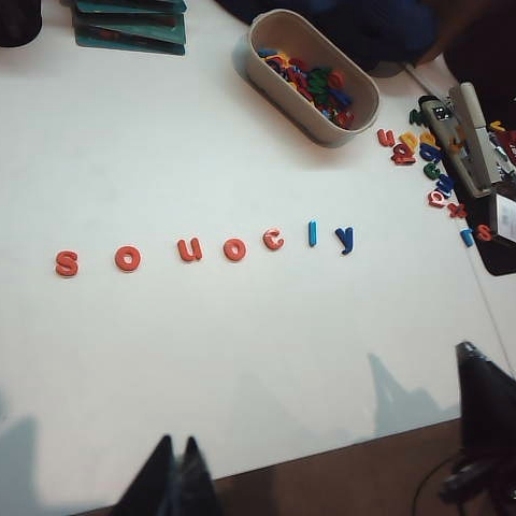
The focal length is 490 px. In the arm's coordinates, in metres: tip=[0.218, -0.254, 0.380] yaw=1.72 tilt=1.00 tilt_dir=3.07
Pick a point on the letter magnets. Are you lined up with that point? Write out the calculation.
Letter magnets: pixel (197, 251)
Where the gripper would land, going straight down: (65, 488)
Offset right in the image ≈ 0.095 m
Offset up in the image ≈ 0.226 m
Image right, in the arm's axes = (cos(yaw), sin(yaw)) = (cos(1.72), sin(1.72)) = (-0.149, 0.989)
Image up, in the arm's axes = (-sin(yaw), cos(yaw)) = (-0.989, -0.149)
Move = offset right × image right + offset up × image up = 0.095 × (-0.149, 0.989) + 0.226 × (-0.989, -0.149) = (-0.238, 0.060) m
New position = tip + move = (0.218, -0.254) + (-0.238, 0.060) = (-0.020, -0.194) m
Length of the move = √((-0.238)² + 0.060²) = 0.245 m
Lined up (within 0.02 m)? 0.245 ≥ 0.02, so no
